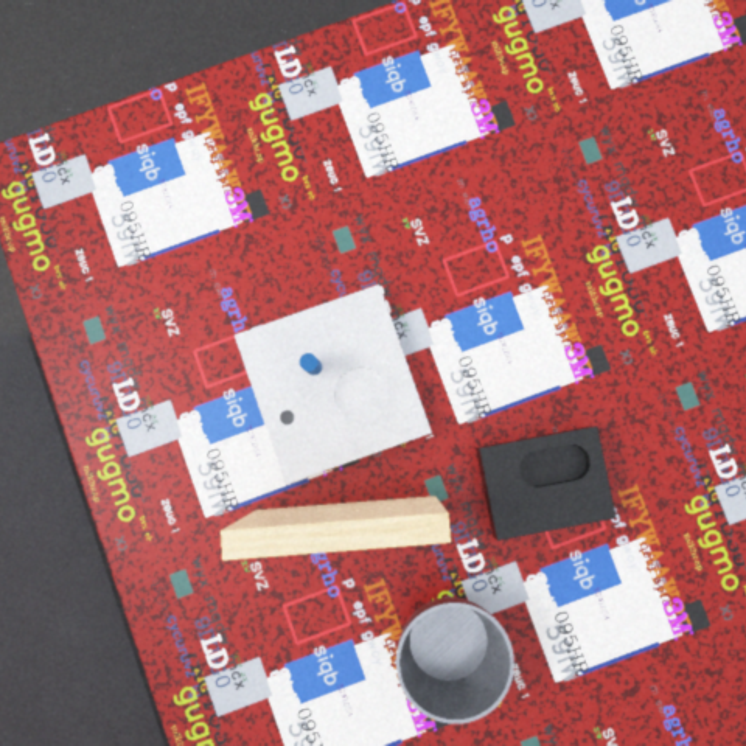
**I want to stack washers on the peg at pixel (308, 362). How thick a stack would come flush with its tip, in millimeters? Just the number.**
53

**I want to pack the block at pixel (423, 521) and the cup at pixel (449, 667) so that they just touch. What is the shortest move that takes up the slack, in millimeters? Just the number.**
61

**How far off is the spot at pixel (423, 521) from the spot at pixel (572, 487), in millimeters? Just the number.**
189

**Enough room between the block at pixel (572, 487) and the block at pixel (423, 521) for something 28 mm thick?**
Yes.

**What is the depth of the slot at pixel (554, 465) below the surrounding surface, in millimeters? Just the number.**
16

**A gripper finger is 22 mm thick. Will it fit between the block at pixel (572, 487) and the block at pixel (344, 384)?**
Yes.

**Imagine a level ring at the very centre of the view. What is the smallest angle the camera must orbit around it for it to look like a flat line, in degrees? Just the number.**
86

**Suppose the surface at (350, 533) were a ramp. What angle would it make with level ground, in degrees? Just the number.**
0

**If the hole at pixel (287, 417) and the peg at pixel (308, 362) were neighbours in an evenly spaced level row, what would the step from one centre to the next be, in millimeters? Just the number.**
52

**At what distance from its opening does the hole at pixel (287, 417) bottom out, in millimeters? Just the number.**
17

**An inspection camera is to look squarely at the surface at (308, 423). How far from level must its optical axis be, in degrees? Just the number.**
90

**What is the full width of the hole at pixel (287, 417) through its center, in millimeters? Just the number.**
14

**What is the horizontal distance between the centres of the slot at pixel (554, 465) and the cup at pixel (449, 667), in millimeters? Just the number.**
185

